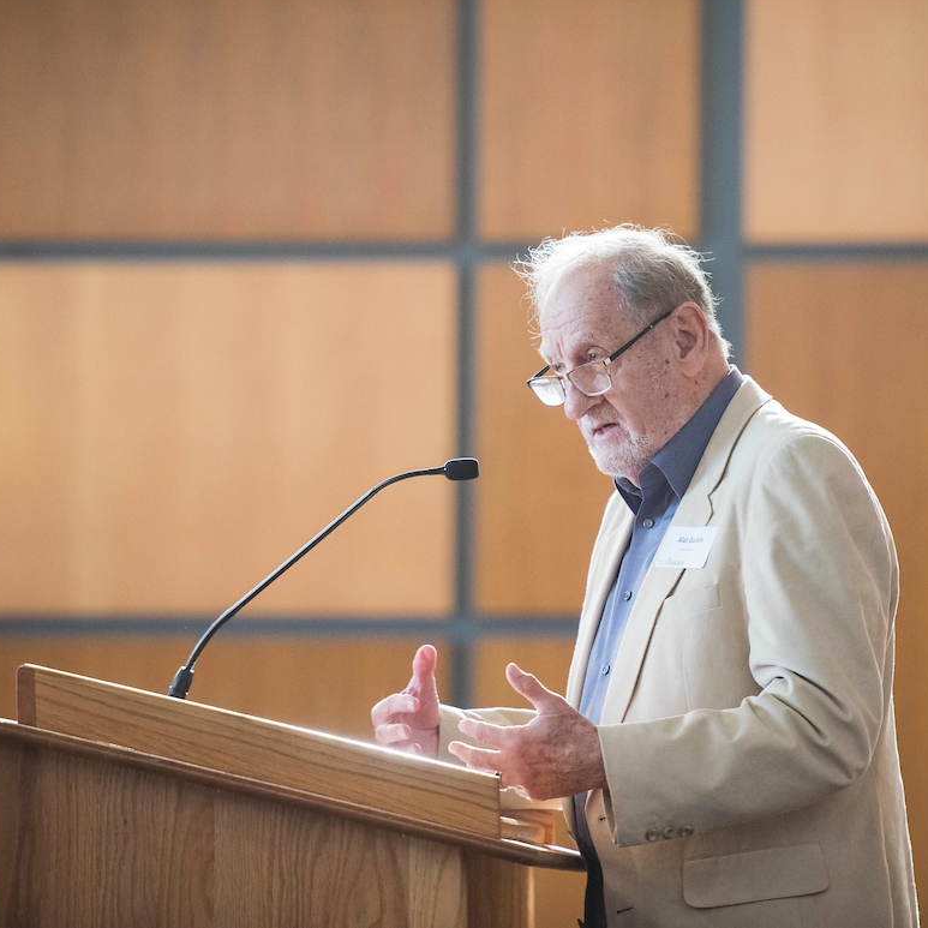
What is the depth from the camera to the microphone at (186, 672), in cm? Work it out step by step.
Edge pixels: (167, 692), (477, 459)
Actual span parallel to the image plane ≈ 39.1 cm
Span in pixels = √((477 − 167)² + (692 − 459)²) = 388 px
Focal length ≈ 5030 px
Depth = focal length × actual span ÷ span in pixels = 5030 × 39.1 ÷ 388 = 506.9 cm
